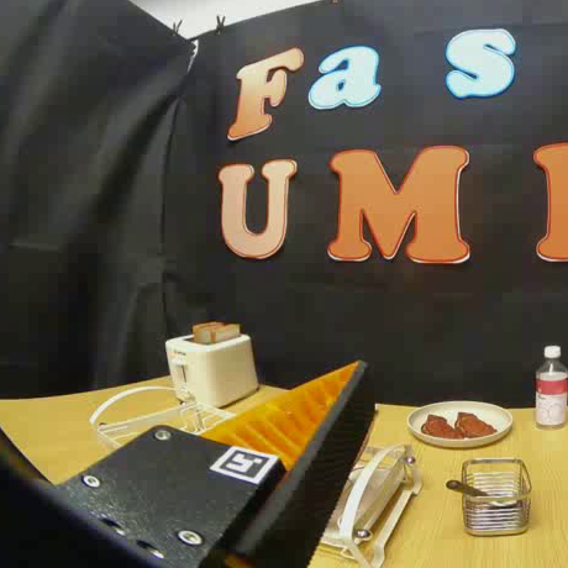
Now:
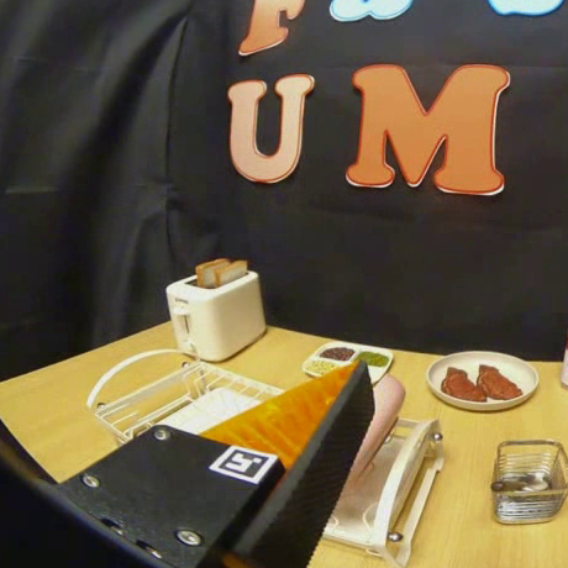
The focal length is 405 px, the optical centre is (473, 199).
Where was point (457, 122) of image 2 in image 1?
[424, 200]
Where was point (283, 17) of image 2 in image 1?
[267, 104]
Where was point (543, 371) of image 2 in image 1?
[518, 414]
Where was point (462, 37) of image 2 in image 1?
[425, 121]
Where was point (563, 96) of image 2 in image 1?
[517, 169]
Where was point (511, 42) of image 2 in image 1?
[469, 123]
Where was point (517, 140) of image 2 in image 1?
[479, 212]
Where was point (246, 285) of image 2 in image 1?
[239, 345]
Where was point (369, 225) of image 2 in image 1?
[350, 295]
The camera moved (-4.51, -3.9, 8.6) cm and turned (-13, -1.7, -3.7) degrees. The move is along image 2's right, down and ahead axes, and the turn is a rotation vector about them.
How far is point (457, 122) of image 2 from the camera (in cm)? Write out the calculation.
Same point in image 1: (424, 200)
Lens distortion: too large to triangulate
Depth by eye ≈ 82.5 cm
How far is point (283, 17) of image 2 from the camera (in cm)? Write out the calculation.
Same point in image 1: (267, 104)
Lens distortion: too large to triangulate
Depth by eye ≈ 92.6 cm
